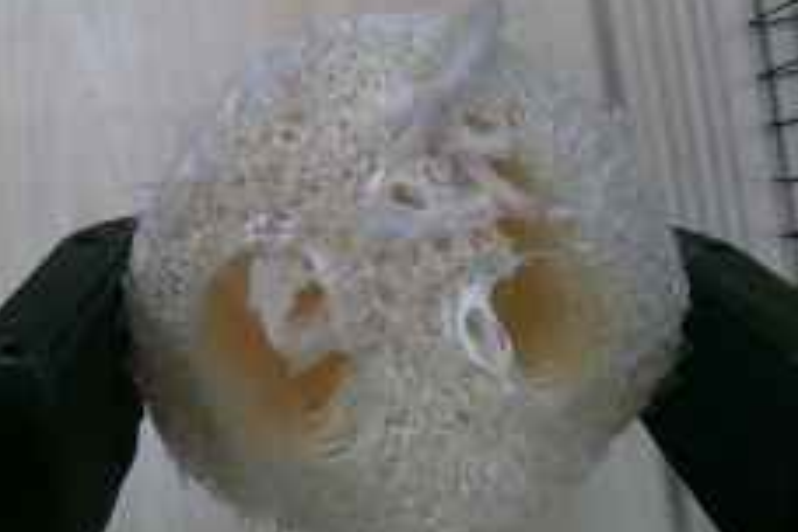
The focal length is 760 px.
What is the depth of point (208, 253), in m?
0.07
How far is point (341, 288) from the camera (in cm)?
7.3
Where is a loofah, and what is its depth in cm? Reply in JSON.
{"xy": [404, 285], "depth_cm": 7.2}
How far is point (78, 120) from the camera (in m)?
0.20
